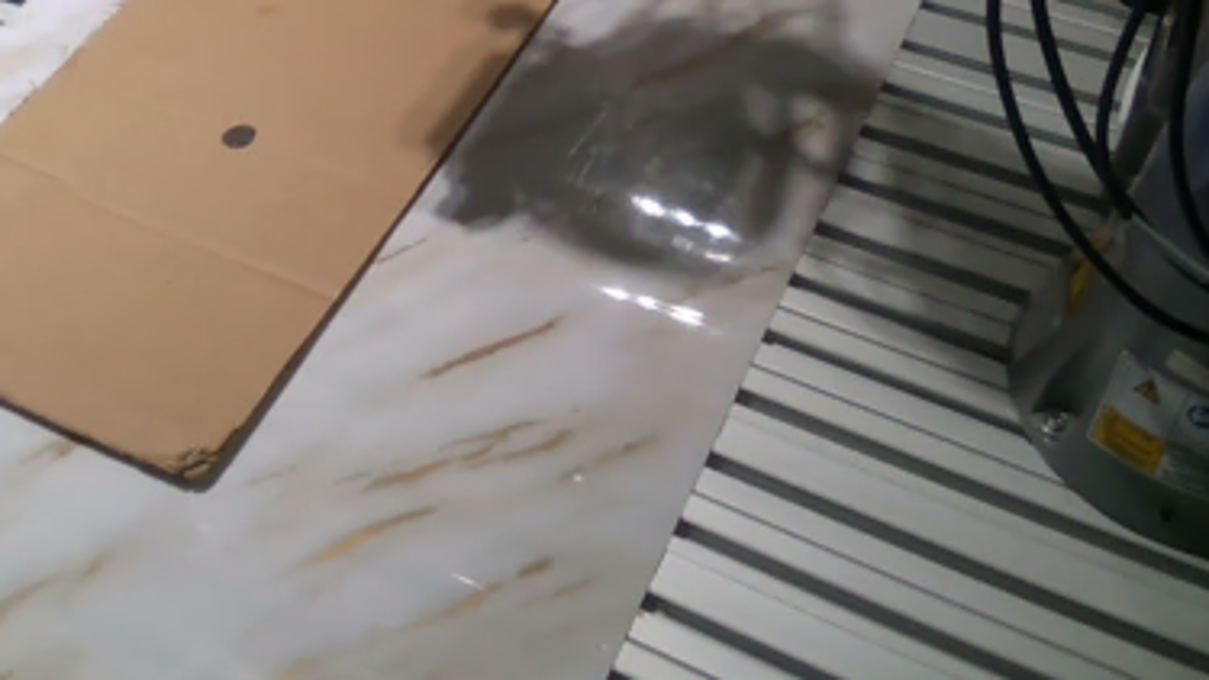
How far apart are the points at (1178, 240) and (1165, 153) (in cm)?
4.2
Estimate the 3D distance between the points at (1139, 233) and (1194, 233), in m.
0.027
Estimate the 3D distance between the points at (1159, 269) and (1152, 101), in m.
0.083
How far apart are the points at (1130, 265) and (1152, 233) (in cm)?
2.2
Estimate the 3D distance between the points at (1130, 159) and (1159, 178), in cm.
2.2
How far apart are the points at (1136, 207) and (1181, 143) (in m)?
0.036
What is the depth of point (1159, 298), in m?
0.695
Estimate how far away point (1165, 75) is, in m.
0.713
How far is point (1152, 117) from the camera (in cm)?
70.9
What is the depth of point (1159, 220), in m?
0.689
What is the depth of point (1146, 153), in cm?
70.5
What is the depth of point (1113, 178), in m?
0.722
